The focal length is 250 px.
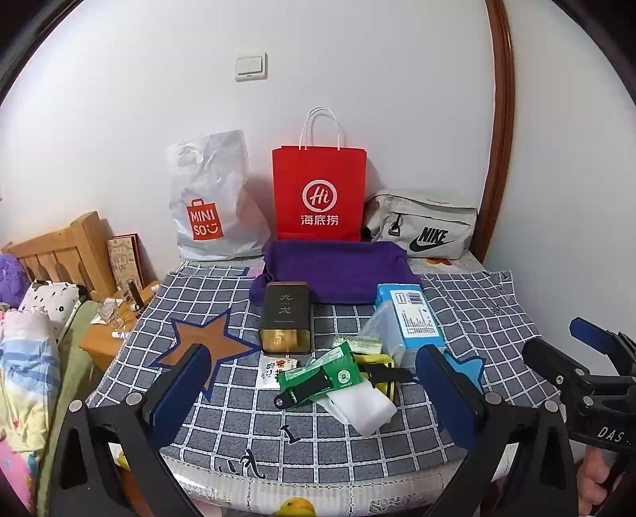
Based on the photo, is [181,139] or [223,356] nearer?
[223,356]

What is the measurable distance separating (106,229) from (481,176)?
141.7 centimetres

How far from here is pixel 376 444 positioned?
0.259 metres

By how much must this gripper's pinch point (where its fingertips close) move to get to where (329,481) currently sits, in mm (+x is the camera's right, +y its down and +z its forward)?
(19, 209, 84)

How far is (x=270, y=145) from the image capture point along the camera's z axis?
1.997 feet

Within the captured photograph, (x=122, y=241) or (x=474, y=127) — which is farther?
(x=122, y=241)

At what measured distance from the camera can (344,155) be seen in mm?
527

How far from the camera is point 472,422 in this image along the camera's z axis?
0.055m

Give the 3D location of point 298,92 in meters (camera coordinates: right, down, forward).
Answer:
(-0.042, -0.499, 0.524)

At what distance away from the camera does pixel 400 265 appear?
1.876 ft

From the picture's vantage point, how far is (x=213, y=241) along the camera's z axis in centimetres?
55.0

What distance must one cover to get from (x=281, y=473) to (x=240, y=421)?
0.094 meters

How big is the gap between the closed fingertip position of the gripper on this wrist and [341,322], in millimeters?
325

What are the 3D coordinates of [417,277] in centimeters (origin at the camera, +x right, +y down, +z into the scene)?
(23.5, 0.3, 51.9)

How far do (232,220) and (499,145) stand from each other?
2.824 ft

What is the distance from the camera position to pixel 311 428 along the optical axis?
0.282 meters

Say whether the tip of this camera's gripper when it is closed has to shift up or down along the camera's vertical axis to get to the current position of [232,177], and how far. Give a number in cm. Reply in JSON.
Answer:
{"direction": "up", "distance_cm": 25.1}

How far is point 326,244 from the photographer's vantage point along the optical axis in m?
0.635

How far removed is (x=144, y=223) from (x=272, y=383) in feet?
2.453

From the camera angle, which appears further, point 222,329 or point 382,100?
point 382,100

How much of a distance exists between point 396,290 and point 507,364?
0.916 ft

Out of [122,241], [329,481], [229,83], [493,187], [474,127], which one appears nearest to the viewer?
[329,481]

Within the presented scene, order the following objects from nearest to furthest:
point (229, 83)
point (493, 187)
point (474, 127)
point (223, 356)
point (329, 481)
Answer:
point (329, 481) → point (223, 356) → point (229, 83) → point (474, 127) → point (493, 187)

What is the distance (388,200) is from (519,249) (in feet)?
1.564

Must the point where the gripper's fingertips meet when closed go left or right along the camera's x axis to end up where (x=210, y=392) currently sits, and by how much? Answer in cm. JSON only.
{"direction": "left", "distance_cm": 15.5}

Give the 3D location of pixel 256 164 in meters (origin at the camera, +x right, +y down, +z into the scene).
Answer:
(-0.164, -0.322, 0.637)

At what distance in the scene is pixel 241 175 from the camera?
1.626 feet
